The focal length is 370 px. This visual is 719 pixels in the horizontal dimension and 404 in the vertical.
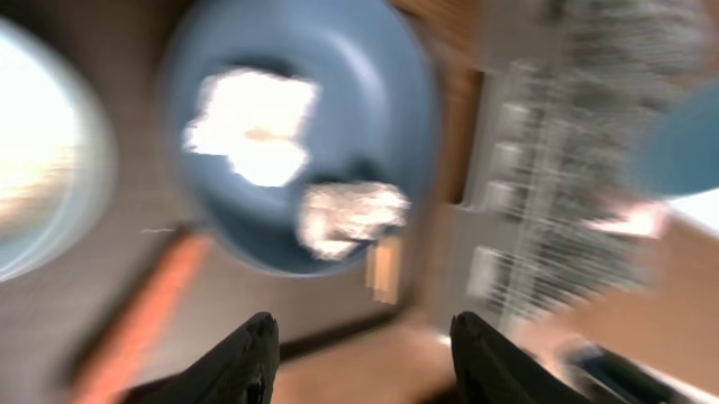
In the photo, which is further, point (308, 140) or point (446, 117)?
point (446, 117)

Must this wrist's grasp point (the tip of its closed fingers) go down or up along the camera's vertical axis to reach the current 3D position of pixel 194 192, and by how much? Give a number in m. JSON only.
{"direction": "up", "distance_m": 0.040}

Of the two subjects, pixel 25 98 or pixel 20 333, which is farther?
pixel 20 333

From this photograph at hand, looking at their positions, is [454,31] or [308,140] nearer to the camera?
[308,140]

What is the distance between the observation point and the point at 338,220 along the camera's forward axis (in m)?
0.274

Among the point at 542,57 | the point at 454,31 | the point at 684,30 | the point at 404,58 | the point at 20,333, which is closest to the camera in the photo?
the point at 20,333

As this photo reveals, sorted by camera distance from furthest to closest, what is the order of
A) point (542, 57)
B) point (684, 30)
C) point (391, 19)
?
point (684, 30) > point (542, 57) > point (391, 19)

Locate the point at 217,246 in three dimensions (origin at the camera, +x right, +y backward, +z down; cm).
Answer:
(-10.5, -26.3, 3.2)

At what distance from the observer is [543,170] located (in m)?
0.338

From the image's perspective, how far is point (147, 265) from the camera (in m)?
0.237

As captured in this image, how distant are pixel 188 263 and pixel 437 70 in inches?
11.14

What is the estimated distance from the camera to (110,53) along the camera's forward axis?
20.4 cm

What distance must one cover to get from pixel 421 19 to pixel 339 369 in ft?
1.138

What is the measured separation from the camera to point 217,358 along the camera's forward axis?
0.227ft

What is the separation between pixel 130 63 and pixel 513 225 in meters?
0.337

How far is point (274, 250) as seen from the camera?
0.258 metres

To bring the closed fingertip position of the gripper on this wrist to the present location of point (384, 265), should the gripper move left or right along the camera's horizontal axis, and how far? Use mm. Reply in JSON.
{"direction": "right", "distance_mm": 24}

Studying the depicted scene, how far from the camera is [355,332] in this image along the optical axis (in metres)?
0.364

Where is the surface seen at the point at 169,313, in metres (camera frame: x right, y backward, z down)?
(-0.134, -0.251, 0.077)

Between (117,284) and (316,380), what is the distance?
0.203 meters

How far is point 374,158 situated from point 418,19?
0.135 m

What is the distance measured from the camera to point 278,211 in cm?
28.7

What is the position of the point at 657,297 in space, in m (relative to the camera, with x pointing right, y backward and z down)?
(0.638, -0.779, 0.206)

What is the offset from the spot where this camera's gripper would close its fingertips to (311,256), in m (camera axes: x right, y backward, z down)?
(-0.037, -0.178, 0.007)

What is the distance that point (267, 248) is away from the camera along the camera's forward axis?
10.07 inches

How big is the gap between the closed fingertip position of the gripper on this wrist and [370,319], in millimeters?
291

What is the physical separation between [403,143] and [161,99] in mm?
183
